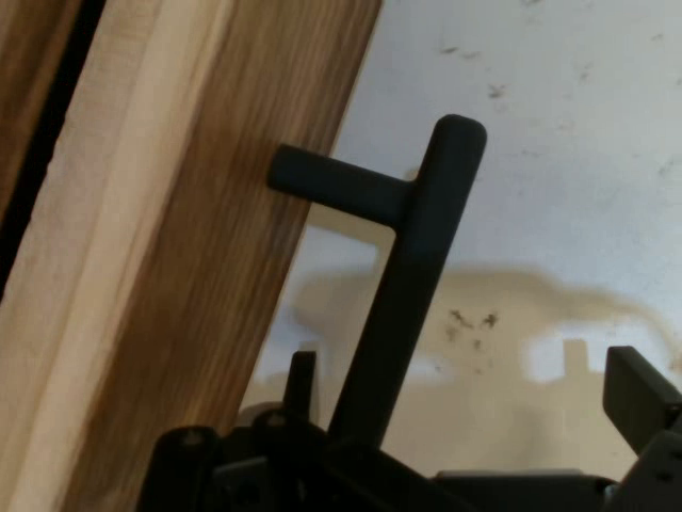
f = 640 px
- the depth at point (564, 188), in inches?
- Roughly 9.4 inches
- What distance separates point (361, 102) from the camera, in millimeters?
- Roughly 259 millimeters
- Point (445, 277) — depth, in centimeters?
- Roughly 24.4 centimeters
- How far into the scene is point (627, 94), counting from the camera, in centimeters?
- Roughly 23.7 centimeters
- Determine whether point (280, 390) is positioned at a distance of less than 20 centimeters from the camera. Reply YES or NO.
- NO
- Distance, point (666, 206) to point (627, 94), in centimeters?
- Roughly 4.4 centimeters
